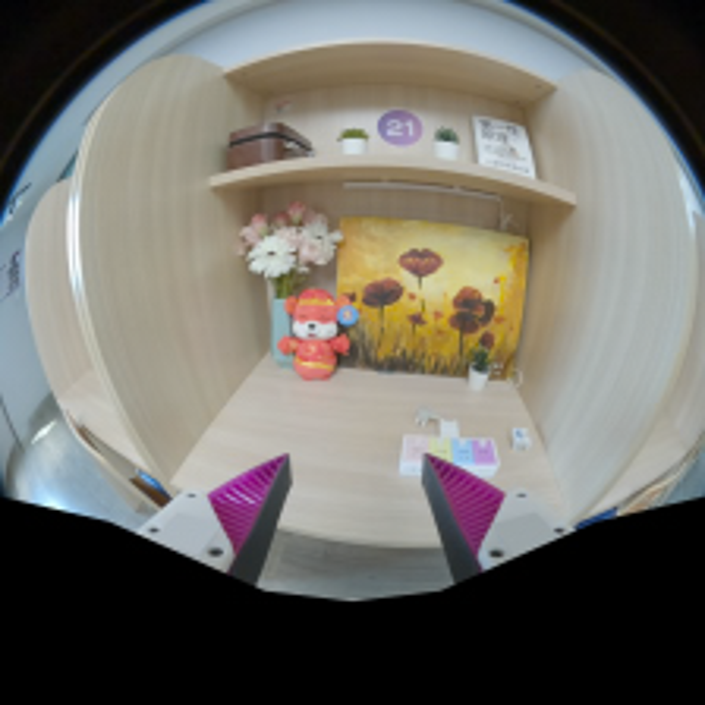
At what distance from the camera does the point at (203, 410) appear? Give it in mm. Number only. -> 583
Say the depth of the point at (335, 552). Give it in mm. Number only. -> 1014
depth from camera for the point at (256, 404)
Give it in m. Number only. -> 0.683
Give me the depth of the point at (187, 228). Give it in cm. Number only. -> 45.1
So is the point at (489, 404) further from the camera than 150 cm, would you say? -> No
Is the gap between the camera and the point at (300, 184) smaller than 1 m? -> Yes
